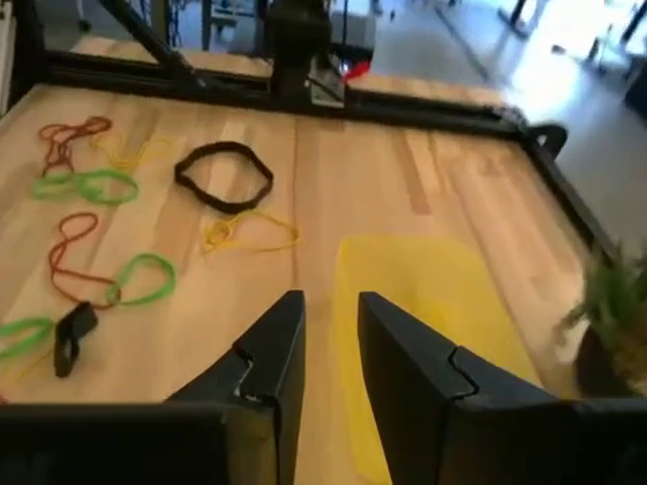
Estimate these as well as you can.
Tell me by how much the spot at pixel (139, 295) is farther from the camera than the spot at pixel (310, 438). Give it in m. Reply in plain English.

Roughly 0.060 m.

What depth would a depth sensor at the camera report for the spot at pixel (596, 390) (m)? Reply in plain English.

About 0.357 m from the camera.

I need to know which is nearer the camera, the spot at pixel (642, 61) or the spot at pixel (511, 178). Reply in plain English.

The spot at pixel (511, 178).

What's the range from the camera to the spot at pixel (458, 159) (m)? Reply in plain English.

I'd say 0.632 m.

Could you estimate how far the spot at pixel (457, 350) is from the camera (m)? Reply in plain English.

Its depth is about 0.077 m.

Measure the spot at pixel (642, 61) to the spot at pixel (310, 438), straight line. Give it in m. Reply in plain English.

roughly 4.161 m

How far are the spot at pixel (139, 295) and the spot at pixel (596, 390) from each other (m)? Reply in plain English.

I get 0.383 m.

